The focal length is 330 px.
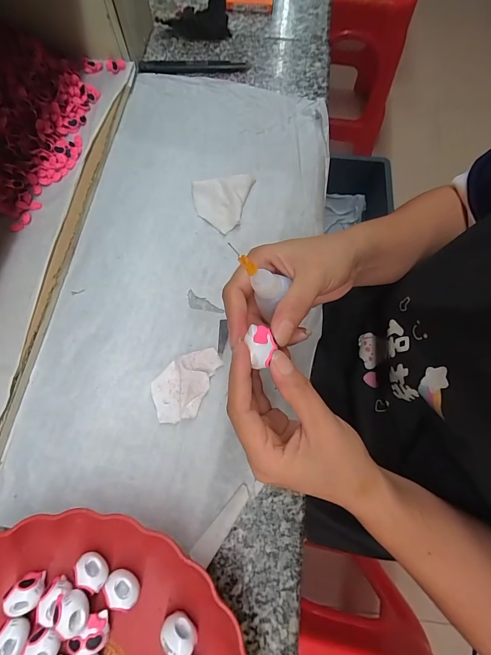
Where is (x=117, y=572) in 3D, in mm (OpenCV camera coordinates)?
(-97, 181, 247)

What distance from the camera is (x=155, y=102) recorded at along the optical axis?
0.40 meters

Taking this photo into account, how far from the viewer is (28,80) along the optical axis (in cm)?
34.2

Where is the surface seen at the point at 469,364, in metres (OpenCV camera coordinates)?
(0.150, 0.024, 0.228)

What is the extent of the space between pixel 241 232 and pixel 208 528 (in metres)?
0.28

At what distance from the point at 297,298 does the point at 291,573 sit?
21.7cm

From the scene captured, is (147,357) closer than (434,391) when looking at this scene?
No

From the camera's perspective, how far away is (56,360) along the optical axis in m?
0.30

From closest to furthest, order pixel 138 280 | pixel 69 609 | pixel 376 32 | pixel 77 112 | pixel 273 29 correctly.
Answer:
pixel 69 609 → pixel 138 280 → pixel 77 112 → pixel 273 29 → pixel 376 32

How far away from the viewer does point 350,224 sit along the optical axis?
1.12 m

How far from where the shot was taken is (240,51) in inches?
17.50

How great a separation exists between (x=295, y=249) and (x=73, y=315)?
0.737ft

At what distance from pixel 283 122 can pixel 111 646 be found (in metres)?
0.53

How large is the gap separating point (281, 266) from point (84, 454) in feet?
0.75

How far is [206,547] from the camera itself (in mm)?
260

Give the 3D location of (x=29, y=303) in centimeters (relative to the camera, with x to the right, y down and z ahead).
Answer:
(-20.5, -2.4, 30.1)

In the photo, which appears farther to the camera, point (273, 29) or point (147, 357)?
point (273, 29)

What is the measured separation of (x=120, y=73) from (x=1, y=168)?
188mm

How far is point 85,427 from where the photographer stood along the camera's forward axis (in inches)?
11.21

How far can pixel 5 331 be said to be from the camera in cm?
29.4

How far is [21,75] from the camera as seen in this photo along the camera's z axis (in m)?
0.34

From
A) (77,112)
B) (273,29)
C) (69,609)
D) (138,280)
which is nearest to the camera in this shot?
(69,609)

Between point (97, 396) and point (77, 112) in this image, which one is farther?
point (77, 112)
